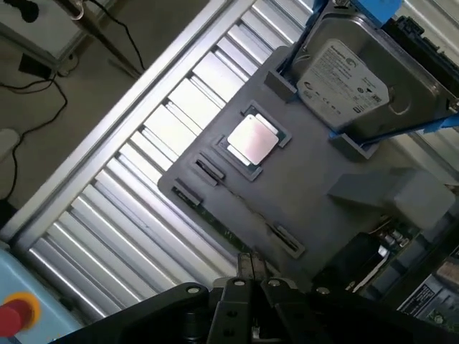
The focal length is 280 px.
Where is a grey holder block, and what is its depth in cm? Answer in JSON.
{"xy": [409, 193], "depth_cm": 16.7}
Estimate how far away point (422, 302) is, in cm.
29.3
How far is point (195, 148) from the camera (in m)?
0.304
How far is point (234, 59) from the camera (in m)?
0.310
